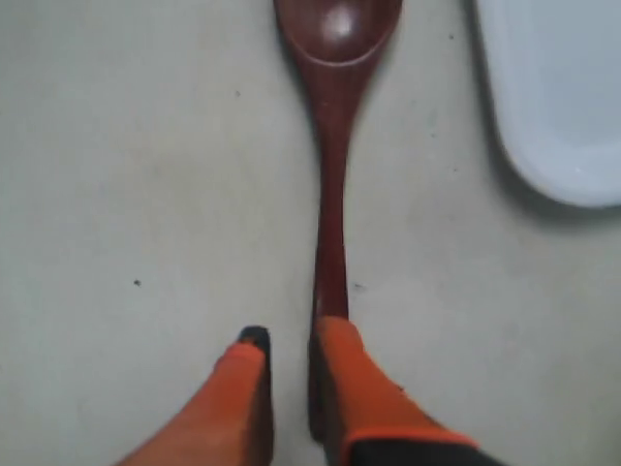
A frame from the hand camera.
Operator: Exercise: find the lateral displacement from the fingertips to the spoon.
Robot: right 1.4 centimeters
Operator: How far is the spoon from where the picture was taken?
Robot: roughly 16.6 centimeters
